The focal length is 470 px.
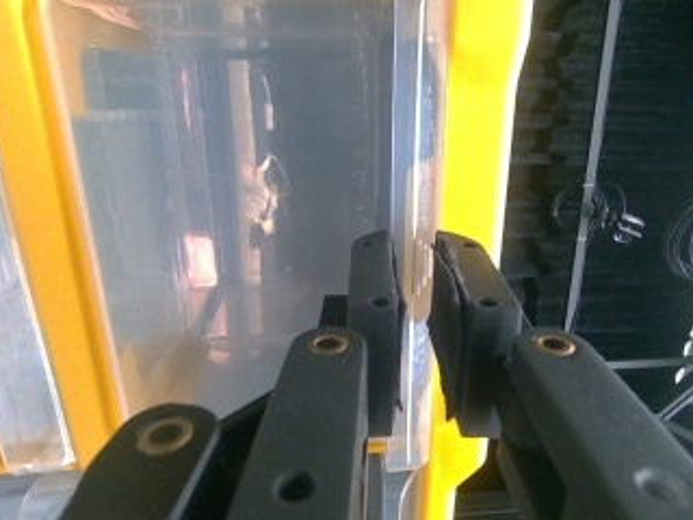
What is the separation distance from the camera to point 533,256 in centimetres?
212.2

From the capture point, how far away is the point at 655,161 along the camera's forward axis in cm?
200.0

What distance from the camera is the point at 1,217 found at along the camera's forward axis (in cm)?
9.1

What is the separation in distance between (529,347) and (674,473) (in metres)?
0.03

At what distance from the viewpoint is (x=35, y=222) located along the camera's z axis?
0.09 metres

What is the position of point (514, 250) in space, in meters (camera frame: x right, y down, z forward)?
(0.772, -0.045, 2.114)

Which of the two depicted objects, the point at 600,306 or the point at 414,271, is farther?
the point at 600,306

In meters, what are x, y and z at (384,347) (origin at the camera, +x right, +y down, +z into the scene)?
(0.007, 0.015, 0.079)

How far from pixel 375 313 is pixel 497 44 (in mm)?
64

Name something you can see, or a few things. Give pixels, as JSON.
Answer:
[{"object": "clear drawer", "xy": [243, 217]}]

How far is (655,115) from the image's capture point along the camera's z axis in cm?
195.9

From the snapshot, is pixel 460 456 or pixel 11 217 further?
pixel 460 456

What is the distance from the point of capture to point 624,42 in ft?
6.20

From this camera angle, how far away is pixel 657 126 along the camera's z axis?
6.456ft

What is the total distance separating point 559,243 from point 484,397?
2.24 metres

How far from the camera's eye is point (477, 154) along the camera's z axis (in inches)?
3.46

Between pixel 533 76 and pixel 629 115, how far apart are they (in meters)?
0.45

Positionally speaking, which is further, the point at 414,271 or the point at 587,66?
the point at 587,66
